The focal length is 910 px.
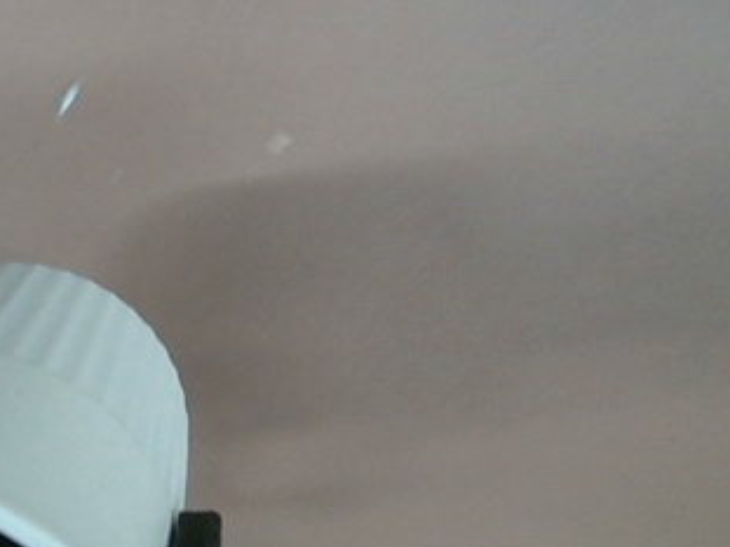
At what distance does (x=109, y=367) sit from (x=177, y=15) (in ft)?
0.399

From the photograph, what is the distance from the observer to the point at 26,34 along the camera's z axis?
242 millimetres

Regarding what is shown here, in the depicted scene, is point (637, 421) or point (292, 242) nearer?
point (292, 242)

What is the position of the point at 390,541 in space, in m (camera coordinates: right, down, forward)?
(0.007, 0.087, 0.305)

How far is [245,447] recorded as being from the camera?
0.945 ft

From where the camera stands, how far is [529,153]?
0.888 feet

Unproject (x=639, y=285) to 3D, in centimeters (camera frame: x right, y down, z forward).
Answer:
(8.1, 0.3, 28.7)

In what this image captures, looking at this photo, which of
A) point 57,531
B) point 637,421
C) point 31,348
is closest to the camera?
point 57,531

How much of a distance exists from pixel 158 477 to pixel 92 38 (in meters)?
0.142

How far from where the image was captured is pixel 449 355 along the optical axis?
0.287 m

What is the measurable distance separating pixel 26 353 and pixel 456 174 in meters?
0.152

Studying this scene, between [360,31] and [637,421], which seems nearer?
[360,31]

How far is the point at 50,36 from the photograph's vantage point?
243mm

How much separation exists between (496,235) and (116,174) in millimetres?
113

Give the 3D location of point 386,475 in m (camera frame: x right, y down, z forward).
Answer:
(0.006, 0.064, 0.298)

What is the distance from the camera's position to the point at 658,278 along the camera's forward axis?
0.944ft

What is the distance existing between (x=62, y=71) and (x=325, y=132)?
7.7 cm

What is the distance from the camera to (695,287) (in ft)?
0.951

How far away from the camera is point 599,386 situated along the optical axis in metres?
0.296

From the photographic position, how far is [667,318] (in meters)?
0.292

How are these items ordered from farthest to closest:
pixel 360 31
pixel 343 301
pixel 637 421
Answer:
pixel 637 421 → pixel 343 301 → pixel 360 31

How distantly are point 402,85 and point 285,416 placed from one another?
108 mm
